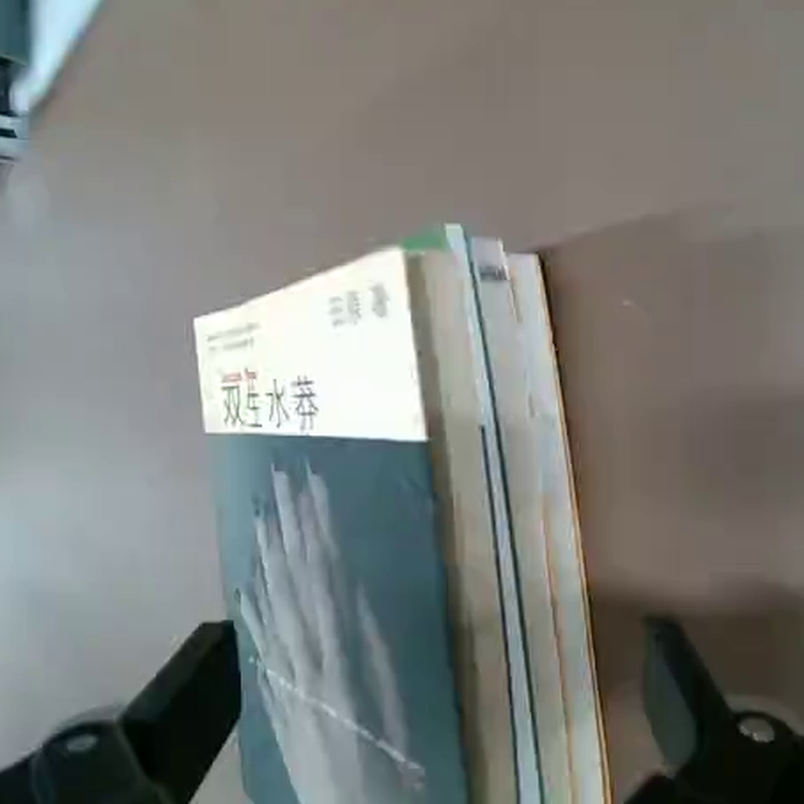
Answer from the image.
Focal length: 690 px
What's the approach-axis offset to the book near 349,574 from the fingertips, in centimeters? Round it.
6
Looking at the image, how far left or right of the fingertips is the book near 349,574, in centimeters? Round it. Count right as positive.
-3
